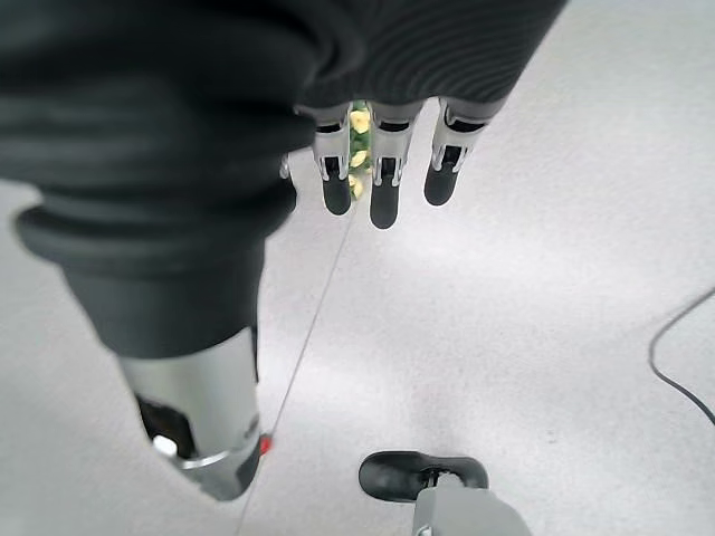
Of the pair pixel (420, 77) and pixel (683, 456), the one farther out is pixel (683, 456).
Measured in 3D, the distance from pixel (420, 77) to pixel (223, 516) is 66 centimeters.
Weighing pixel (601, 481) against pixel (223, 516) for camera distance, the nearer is pixel (601, 481).
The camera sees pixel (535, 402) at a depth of 51 centimeters.
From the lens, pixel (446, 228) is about 56 centimeters away.
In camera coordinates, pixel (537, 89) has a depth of 56 centimeters.
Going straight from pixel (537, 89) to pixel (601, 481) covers 59 centimeters.
